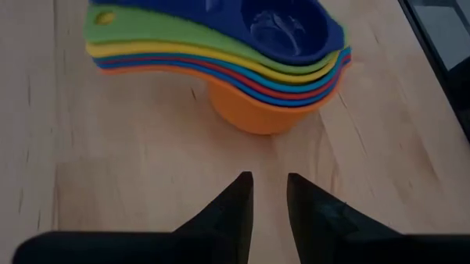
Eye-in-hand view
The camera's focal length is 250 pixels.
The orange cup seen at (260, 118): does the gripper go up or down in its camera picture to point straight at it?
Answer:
up
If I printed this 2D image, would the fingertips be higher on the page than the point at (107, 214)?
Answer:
yes
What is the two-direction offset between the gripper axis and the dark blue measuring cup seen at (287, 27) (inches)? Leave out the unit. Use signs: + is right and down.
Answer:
+0.4, -2.7
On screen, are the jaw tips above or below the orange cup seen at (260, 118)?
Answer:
below
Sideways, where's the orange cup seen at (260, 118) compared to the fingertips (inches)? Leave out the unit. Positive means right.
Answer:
-0.2
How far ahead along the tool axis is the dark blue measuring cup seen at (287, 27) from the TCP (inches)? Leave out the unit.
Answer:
2.5
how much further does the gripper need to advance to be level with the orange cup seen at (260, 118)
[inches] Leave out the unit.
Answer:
2.1
